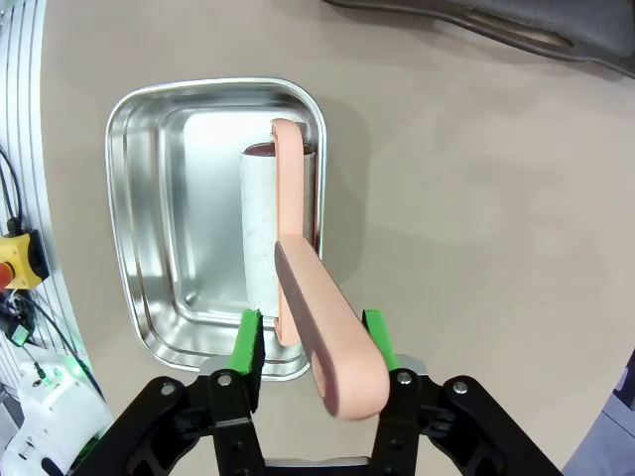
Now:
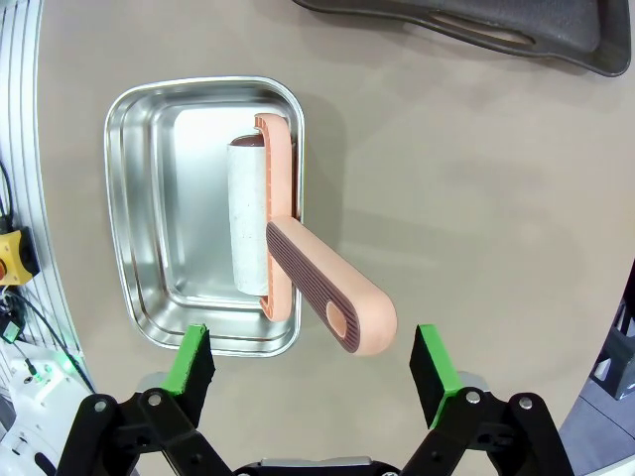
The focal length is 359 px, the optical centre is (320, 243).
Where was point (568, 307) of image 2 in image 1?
[596, 327]
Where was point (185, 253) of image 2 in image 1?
[195, 267]
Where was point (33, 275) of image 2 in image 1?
[42, 279]
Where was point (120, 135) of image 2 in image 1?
[123, 140]
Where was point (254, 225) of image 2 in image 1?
[269, 242]
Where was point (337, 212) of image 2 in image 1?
[360, 226]
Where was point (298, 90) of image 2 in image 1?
[317, 94]
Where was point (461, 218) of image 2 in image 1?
[492, 234]
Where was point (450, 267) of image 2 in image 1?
[479, 285]
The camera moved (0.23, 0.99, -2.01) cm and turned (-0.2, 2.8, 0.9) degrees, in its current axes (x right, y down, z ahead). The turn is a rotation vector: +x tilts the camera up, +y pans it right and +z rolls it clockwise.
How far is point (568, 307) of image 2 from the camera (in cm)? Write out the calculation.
In image 1: (596, 327)
Lens distortion: too large to triangulate
Estimated depth ~ 29.6 cm
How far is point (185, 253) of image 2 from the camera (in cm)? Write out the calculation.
In image 1: (195, 267)
Lens distortion: too large to triangulate
Estimated depth ~ 27.8 cm
